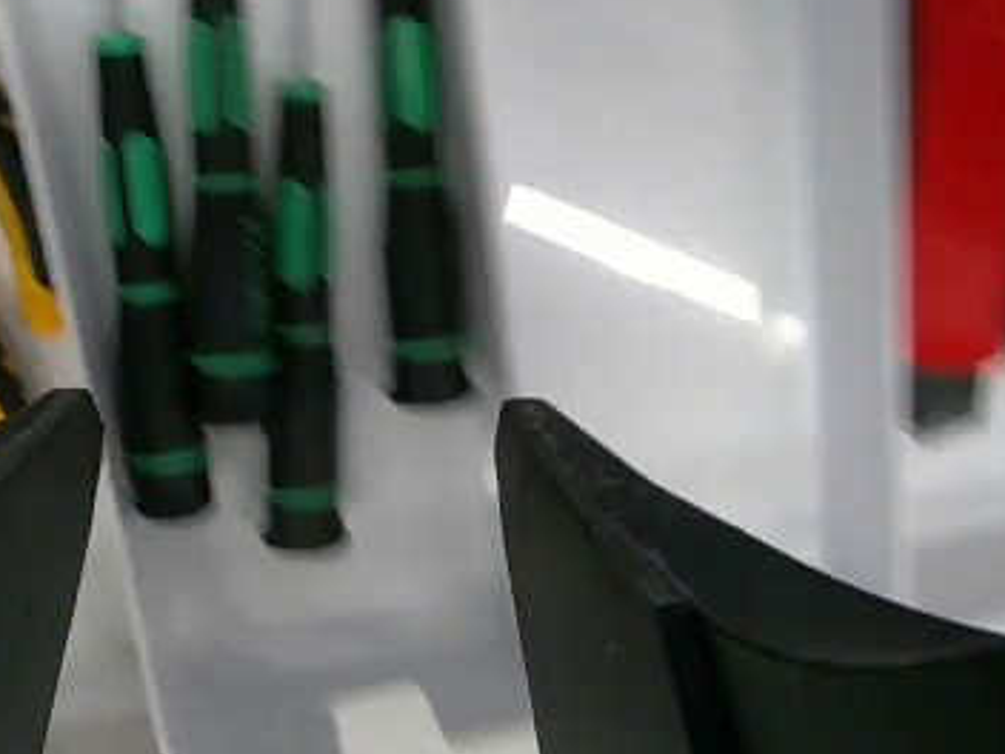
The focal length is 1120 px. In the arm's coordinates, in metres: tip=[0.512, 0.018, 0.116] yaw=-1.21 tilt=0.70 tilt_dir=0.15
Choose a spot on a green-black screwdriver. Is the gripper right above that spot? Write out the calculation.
Green-black screwdriver: at (164, 444)
Going straight down, the gripper lands at: (251, 303)
Gap right in the image ≈ -0.018 m
Gap up in the image ≈ -0.028 m
Image right, in the arm's axes = (cos(yaw), sin(yaw)) = (cos(-1.21), sin(-1.21)) = (0.353, -0.936)
Image up, in the arm's axes = (-sin(yaw), cos(yaw)) = (0.936, 0.353)
Move = gap right × image right + gap up × image up = -0.018 × (0.353, -0.936) + (-0.028) × (0.936, 0.353) = (-0.033, 0.007) m
New position = tip + move = (0.512, 0.018) + (-0.033, 0.007) = (0.479, 0.025) m
Length of the move = √((-0.033)² + 0.007²) = 0.034 m
Lined up (within 0.02 m)? 0.034 ≥ 0.02, so no
